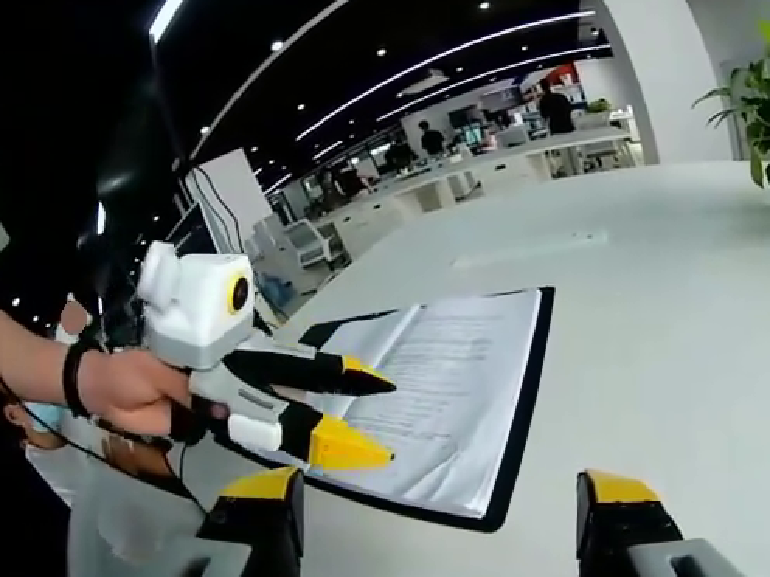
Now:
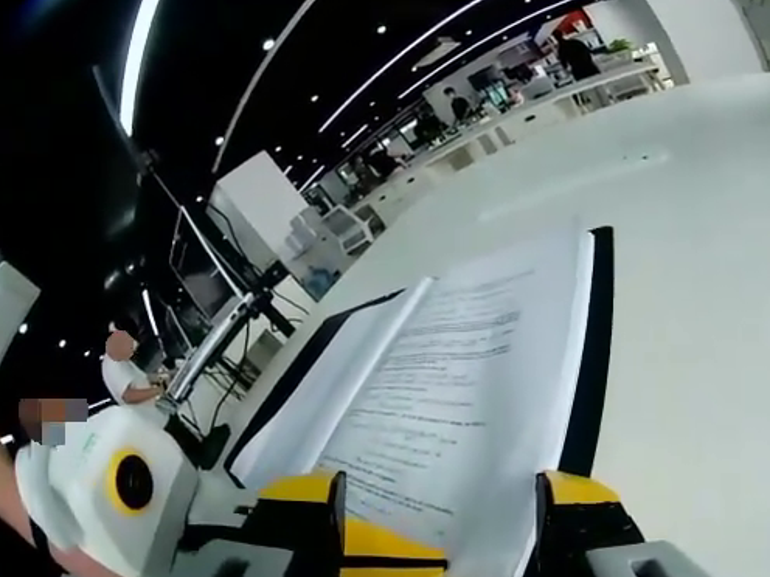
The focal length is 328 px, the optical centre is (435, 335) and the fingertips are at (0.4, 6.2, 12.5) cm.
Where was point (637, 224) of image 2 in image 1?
[577, 289]
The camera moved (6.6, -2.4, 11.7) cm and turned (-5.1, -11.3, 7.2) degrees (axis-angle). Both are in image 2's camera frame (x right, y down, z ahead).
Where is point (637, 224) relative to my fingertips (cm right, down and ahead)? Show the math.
Same point in image 1: (577, 289)
Lens distortion: too large to triangulate
Depth ~ 22.6 cm
Right of the camera ~ 16.8 cm
Down from the camera ~ -9.3 cm
From the fingertips = (right, down, depth) - fingertips = (16.8, -9.3, 22.6) - (0.4, 6.2, 12.5) = (16.4, -15.5, 10.1) cm
Would the fingertips close on that exact spot? no
